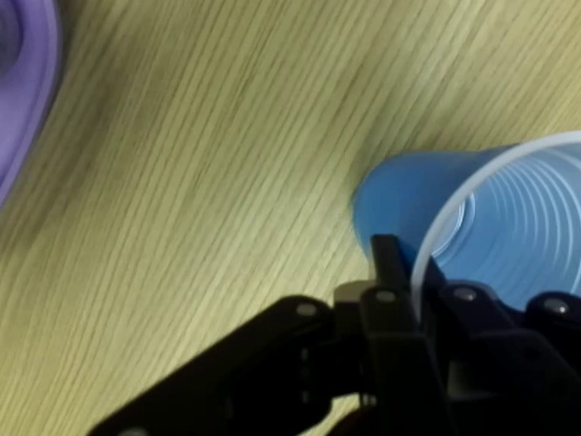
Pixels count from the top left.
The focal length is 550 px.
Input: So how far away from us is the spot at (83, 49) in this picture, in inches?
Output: 9.5 in
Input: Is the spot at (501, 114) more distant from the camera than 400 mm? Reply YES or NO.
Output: NO
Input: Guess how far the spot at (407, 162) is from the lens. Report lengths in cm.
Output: 22.1 cm
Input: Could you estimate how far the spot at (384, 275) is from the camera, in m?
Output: 0.140 m
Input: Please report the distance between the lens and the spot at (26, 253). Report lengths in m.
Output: 0.267 m
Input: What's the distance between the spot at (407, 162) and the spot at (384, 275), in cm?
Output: 9.2 cm
